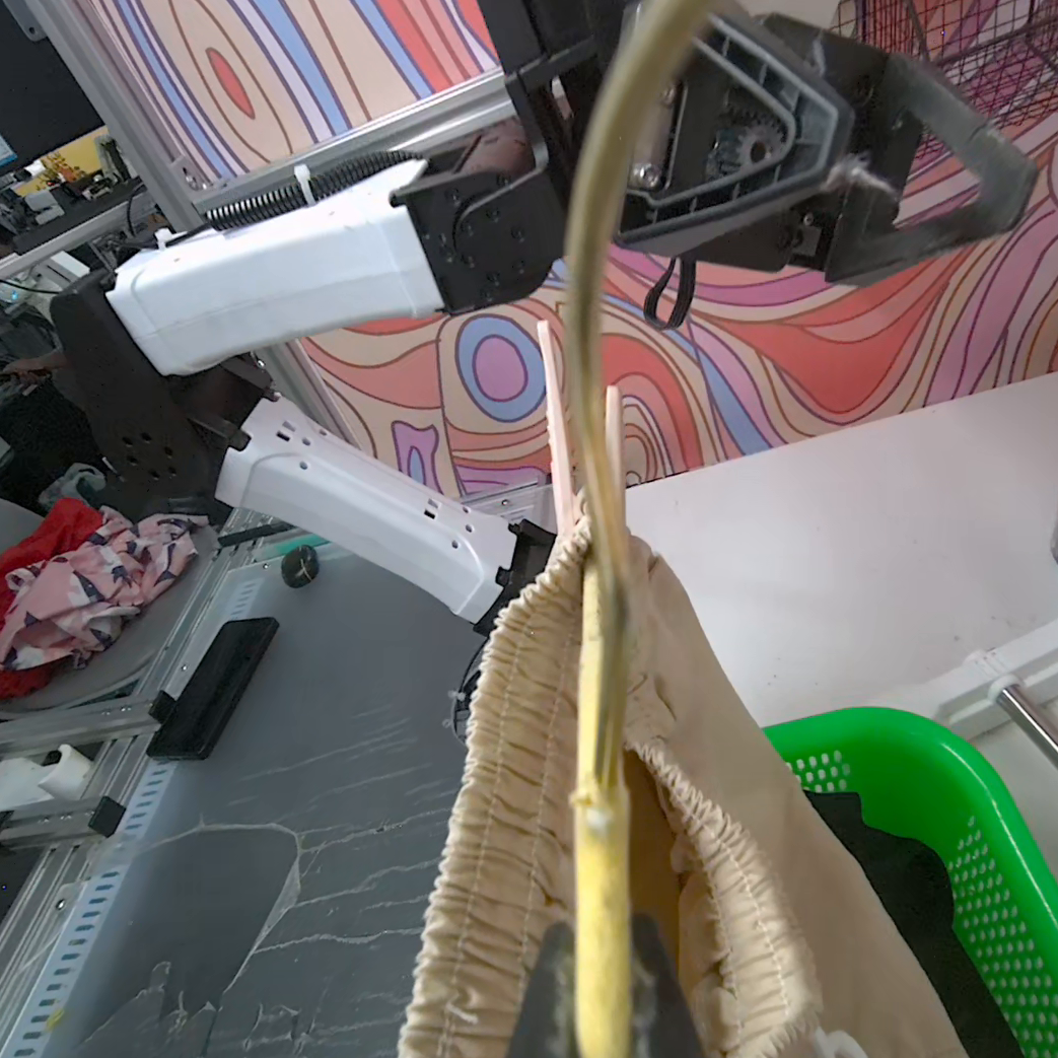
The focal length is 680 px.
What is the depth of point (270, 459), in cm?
44.3
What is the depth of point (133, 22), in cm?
55.4
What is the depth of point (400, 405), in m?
0.780
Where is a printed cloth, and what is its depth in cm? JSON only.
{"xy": [82, 590], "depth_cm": 99.3}
